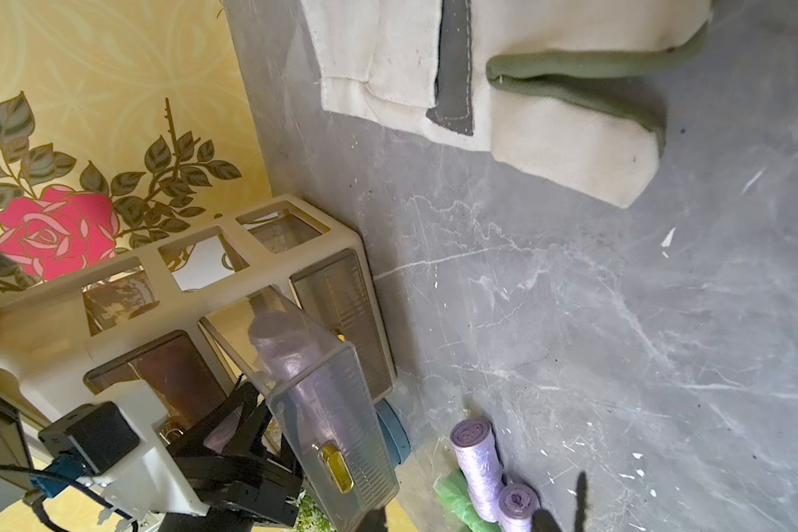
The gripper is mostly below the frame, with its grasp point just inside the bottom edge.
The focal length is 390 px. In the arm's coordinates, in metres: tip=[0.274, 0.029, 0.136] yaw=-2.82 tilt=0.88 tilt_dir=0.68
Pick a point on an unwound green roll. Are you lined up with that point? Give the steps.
Unwound green roll: at (450, 486)
Going straight down, the gripper lands at: (693, 290)
Error right in the image ≈ -0.126 m
Error up in the image ≈ -0.337 m
Image right, in the arm's axes = (cos(yaw), sin(yaw)) = (cos(-2.82), sin(-2.82)) = (-0.949, -0.316)
Image up, in the arm's axes = (-sin(yaw), cos(yaw)) = (0.316, -0.949)
Move = error right × image right + error up × image up = -0.126 × (-0.949, -0.316) + (-0.337) × (0.316, -0.949) = (0.013, 0.360) m
New position = tip + move = (0.274, 0.029) + (0.013, 0.360) = (0.287, 0.389) m
Distance to move = √(0.013² + 0.360²) = 0.360 m
Lined up (within 0.02 m)? 0.360 ≥ 0.02, so no
